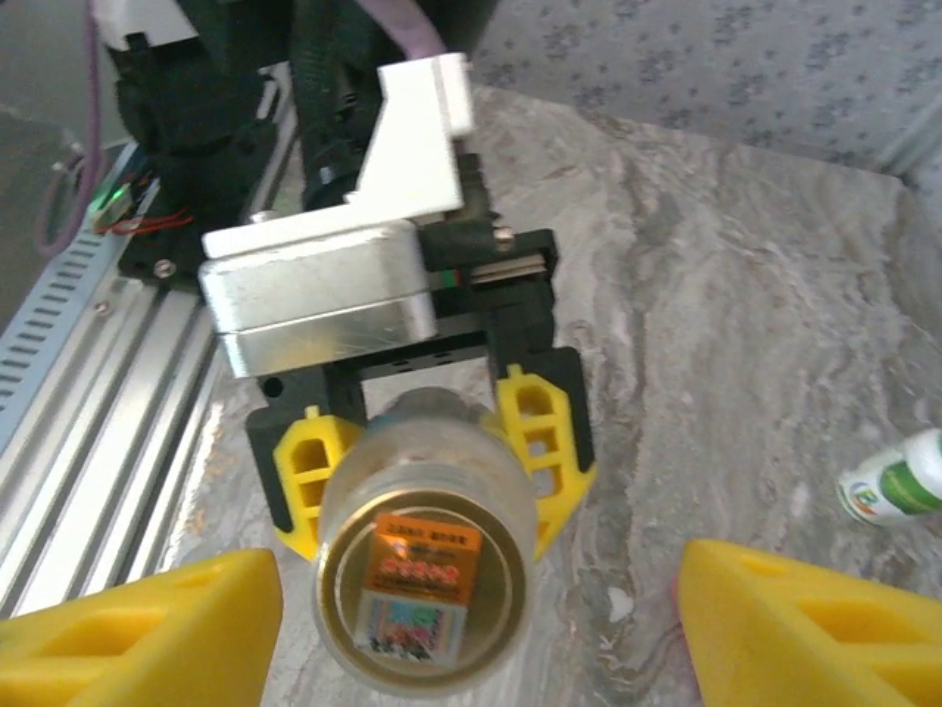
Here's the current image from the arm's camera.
### Is the bottle at column 894, row 486 inside 300 mm of the manipulator's finger tips?
No.

